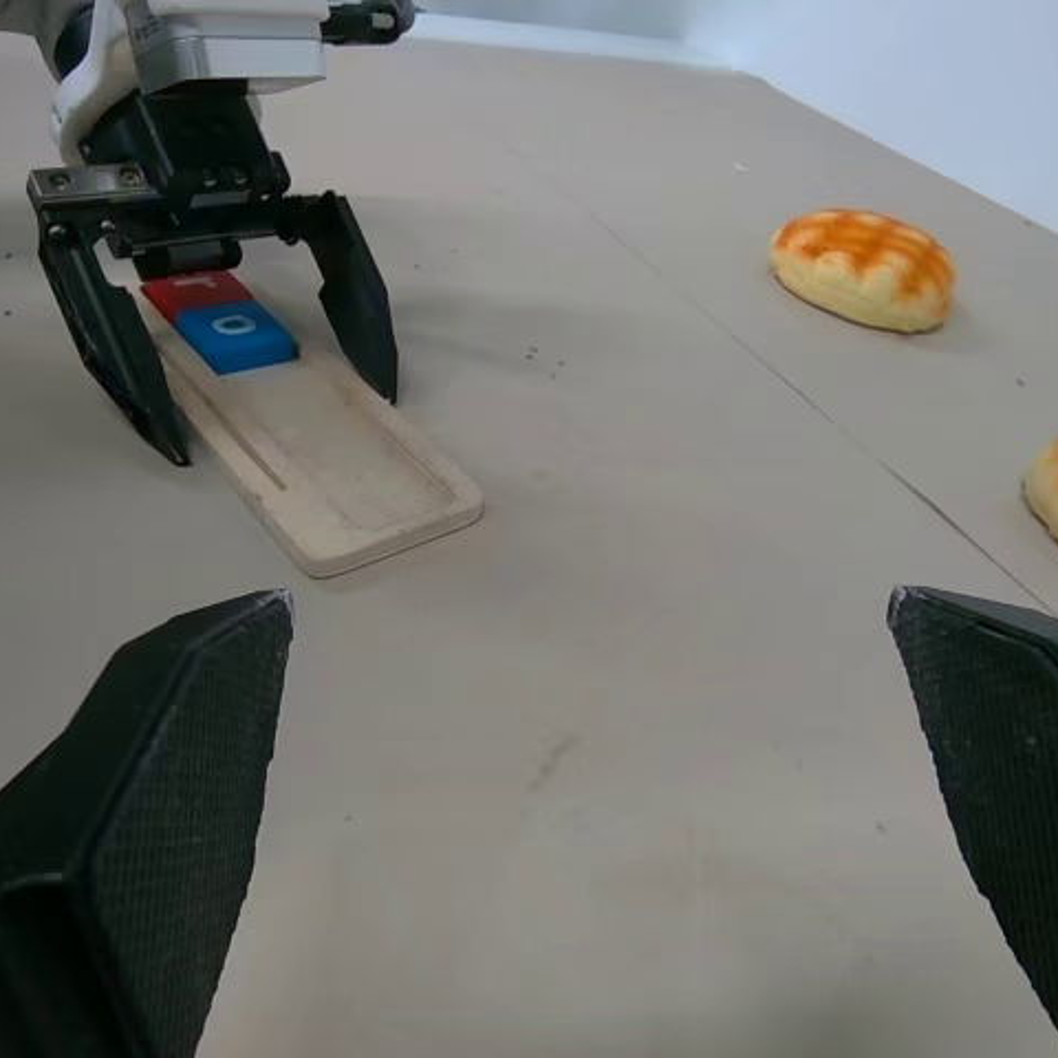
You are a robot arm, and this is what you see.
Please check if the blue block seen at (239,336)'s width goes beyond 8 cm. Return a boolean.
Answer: False
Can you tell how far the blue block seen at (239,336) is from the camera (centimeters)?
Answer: That's 29.8 cm.
